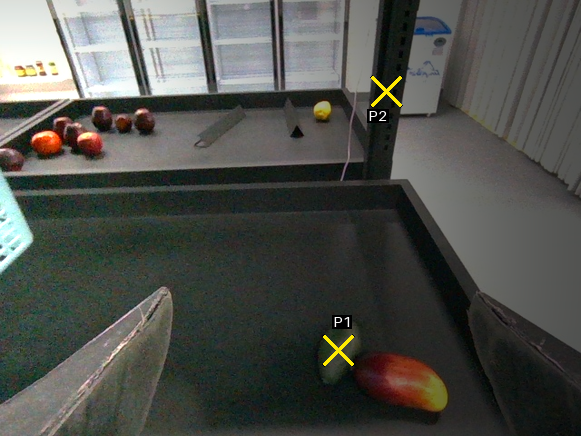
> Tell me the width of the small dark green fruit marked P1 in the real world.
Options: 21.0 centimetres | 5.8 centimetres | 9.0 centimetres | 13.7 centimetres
5.8 centimetres
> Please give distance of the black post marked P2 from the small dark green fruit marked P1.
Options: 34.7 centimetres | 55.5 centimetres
55.5 centimetres
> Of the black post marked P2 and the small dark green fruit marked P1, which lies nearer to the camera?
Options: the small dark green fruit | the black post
the small dark green fruit
